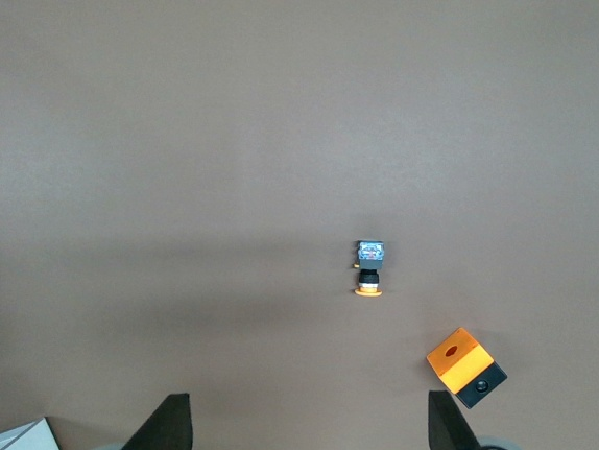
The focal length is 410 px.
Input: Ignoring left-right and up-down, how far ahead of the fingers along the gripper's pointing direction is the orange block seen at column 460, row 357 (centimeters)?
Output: Around 37.0 cm to go.
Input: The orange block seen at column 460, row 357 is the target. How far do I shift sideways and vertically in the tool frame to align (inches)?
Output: The gripper should go 7.2 in right and 5.0 in down.
